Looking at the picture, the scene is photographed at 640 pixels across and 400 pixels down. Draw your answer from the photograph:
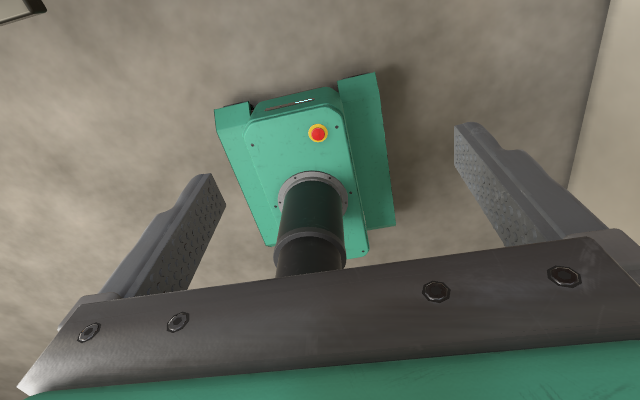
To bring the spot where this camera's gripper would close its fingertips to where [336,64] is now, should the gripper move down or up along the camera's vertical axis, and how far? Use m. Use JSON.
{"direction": "up", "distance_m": 0.375}

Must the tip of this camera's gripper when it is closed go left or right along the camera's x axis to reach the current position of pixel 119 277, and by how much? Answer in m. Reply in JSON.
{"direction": "left", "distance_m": 0.068}

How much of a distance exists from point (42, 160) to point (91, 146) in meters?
0.199

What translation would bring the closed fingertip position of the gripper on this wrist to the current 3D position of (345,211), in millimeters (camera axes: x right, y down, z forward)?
(68, 47, 774)

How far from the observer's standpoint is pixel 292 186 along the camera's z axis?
866 millimetres

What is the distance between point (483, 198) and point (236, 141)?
88.6 centimetres

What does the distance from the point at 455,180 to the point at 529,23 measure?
0.496 metres

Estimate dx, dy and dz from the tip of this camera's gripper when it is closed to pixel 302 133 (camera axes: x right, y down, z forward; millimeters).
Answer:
(-48, -149, 651)

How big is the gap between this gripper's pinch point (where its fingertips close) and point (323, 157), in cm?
69.3

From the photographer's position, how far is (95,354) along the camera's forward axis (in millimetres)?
64

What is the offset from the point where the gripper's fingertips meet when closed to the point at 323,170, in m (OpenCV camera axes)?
(0.005, -0.063, 0.708)

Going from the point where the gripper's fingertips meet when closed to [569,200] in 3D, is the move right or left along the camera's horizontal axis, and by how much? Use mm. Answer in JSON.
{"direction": "right", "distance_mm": 61}

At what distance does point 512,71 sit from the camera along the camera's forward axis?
940 millimetres

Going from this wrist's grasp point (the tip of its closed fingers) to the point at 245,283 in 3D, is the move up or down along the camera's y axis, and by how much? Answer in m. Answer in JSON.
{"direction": "down", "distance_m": 0.033}

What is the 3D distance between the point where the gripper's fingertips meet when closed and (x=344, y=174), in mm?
719

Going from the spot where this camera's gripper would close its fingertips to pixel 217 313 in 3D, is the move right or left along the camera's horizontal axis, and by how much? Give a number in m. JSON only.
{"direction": "left", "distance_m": 0.025}

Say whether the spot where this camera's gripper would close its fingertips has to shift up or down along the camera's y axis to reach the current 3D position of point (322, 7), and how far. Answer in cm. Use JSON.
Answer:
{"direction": "up", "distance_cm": 49.2}

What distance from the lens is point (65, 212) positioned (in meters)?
1.250

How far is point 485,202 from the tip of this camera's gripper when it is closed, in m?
0.067

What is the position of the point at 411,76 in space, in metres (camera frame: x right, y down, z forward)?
(0.268, -0.361, 0.952)
